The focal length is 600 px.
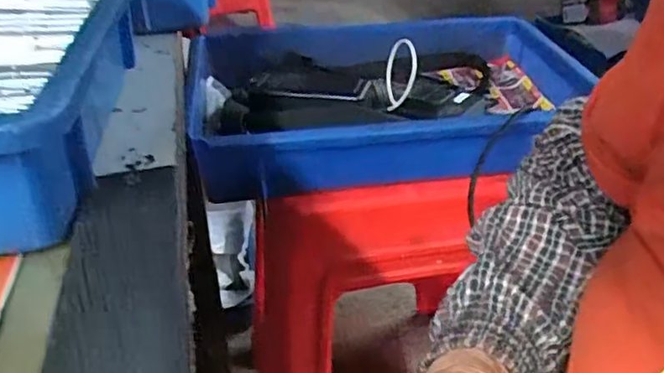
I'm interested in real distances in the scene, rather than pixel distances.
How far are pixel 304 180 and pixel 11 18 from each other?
0.268 m

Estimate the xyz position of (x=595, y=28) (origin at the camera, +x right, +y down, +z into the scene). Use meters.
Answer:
(0.987, -0.591, 2.144)

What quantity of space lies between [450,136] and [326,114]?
14.6cm

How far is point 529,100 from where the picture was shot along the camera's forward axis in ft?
2.357

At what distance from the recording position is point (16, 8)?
434 millimetres

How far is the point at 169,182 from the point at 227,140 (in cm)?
19.1

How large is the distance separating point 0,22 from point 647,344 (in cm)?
43.0

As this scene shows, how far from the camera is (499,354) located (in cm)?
24.7

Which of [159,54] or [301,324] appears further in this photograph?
[301,324]

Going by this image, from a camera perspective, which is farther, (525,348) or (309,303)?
(309,303)

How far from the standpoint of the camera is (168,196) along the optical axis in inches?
13.24

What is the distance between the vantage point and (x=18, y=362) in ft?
0.812

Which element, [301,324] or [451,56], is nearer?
[301,324]

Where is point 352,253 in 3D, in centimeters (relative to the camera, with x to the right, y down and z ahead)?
(2.2, 6.8, 60.6)

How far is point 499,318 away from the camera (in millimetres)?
261

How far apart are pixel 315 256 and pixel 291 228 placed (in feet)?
0.142

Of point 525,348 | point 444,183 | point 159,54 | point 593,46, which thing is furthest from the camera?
point 593,46

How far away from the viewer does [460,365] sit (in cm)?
23.9

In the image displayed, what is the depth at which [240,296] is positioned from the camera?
3.747ft

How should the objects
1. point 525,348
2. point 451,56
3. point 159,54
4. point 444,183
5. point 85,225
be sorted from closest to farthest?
point 525,348
point 85,225
point 159,54
point 444,183
point 451,56

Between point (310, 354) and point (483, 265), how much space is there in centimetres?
40.2

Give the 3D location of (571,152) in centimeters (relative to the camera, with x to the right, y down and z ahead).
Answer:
(14.3, -2.0, 34.3)

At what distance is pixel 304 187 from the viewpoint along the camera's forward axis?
0.585 meters
